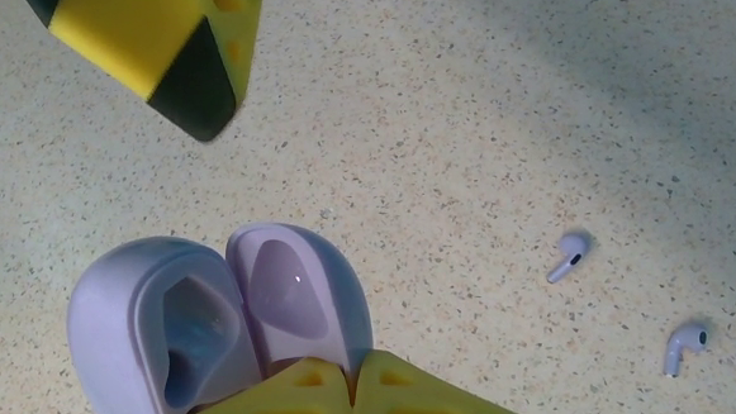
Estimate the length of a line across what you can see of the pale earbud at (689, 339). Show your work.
Physical span: about 2.9 cm
Endpoints: (664, 363), (704, 325)
Span in the image = sqrt((704 - 664)^2 + (363 - 325)^2) = 55 px
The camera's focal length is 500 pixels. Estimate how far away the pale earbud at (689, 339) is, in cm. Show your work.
Depth = focal length * physical span / span in the image = 500 * 2.9 / 55 = 26.4 cm
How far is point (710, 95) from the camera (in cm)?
30.9
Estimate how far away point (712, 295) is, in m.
0.275
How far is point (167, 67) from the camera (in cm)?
11.4
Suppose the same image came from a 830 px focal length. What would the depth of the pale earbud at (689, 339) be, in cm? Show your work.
Depth = focal length * physical span / span in the image = 830 * 2.9 / 55 = 43.8 cm
